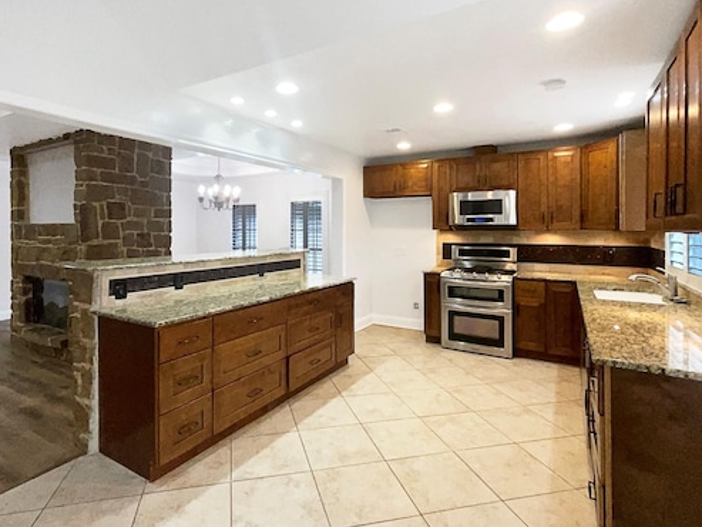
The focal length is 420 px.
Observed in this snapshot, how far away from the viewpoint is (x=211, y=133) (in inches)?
136

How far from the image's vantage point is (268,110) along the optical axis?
367cm

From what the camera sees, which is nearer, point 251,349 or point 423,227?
point 251,349

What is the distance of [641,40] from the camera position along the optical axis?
8.50ft

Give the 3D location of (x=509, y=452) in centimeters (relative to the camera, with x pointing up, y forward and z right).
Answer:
(-119, 264, 98)

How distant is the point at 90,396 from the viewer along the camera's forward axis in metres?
2.41

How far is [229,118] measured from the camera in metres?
3.64

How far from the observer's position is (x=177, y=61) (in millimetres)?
2692

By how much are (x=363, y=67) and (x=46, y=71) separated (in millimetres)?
1877

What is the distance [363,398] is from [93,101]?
2.90 meters

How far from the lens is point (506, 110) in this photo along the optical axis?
152 inches

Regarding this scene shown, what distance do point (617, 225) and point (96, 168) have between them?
529 centimetres

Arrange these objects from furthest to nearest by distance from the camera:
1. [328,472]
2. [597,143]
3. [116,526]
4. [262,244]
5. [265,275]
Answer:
[262,244]
[597,143]
[265,275]
[328,472]
[116,526]

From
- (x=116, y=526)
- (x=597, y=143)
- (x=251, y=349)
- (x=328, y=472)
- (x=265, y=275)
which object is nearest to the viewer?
(x=116, y=526)

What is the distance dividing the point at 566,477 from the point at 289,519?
1.56 metres

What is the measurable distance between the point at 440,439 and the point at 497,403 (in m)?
0.86

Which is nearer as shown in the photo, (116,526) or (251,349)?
(116,526)

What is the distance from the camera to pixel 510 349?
472 centimetres

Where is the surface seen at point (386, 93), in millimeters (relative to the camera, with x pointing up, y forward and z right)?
(1302, 3361, 257)

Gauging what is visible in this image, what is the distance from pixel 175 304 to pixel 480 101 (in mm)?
2873

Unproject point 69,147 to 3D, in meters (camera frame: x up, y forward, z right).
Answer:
(1.32, 4.60, -3.23)

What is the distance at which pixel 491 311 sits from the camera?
15.7 ft

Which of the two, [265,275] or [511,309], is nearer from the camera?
[265,275]
